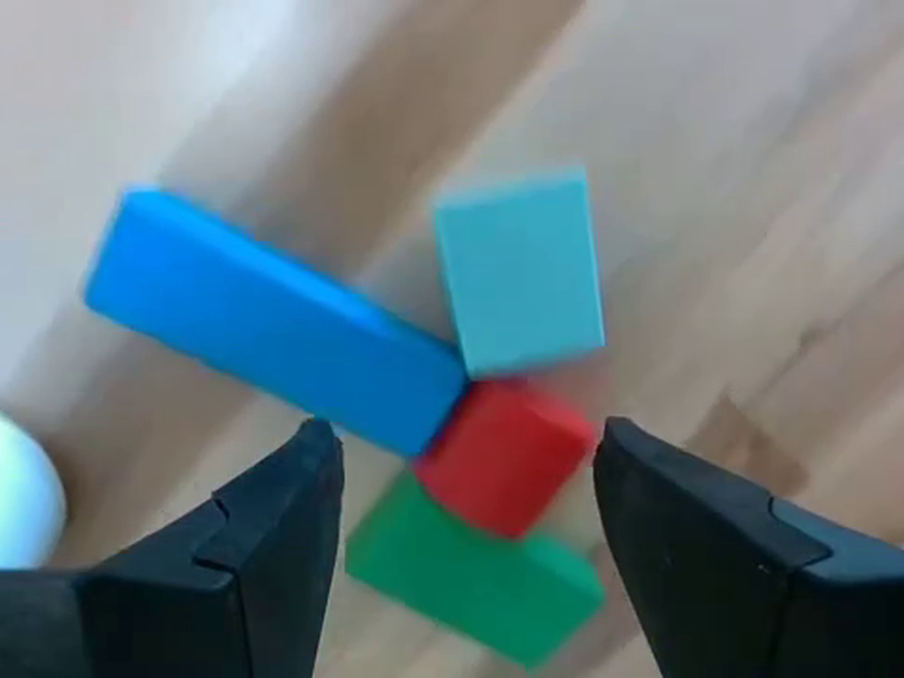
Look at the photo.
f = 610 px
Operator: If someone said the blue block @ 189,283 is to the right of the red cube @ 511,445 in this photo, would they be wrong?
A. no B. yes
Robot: B
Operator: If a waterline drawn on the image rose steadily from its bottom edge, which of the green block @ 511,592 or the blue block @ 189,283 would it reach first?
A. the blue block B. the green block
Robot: B
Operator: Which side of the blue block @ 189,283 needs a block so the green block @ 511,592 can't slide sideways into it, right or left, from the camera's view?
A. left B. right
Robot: B
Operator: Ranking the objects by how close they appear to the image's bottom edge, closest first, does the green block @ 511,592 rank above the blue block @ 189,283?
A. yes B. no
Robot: A
